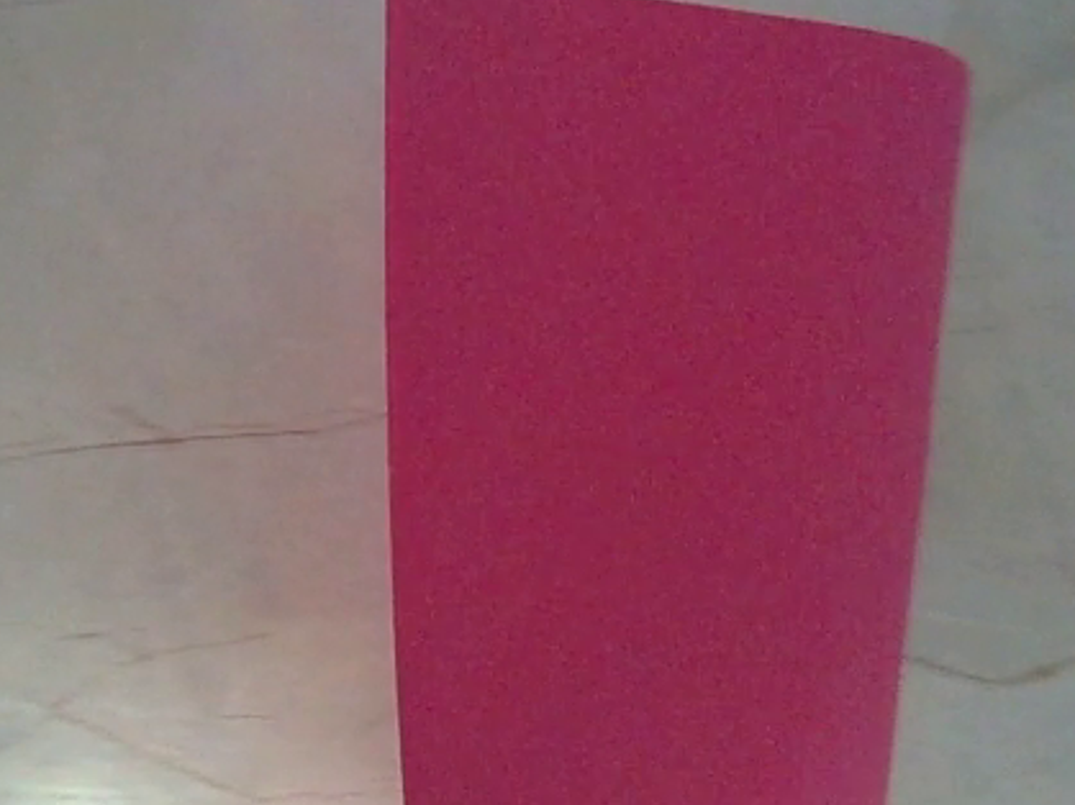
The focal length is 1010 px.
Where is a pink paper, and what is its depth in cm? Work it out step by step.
Location: (670, 216)
Edges: (391, 429), (919, 486)
Apparent size = √((919 − 391)² + (486 − 429)²) = 531 px
Actual size ≈ 7.2 cm
Depth = focal length × actual size / apparent size = 1010 × 7.2 / 531 = 13.7 cm
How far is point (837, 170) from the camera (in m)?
0.13
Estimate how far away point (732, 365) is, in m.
0.13
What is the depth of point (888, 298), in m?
0.13
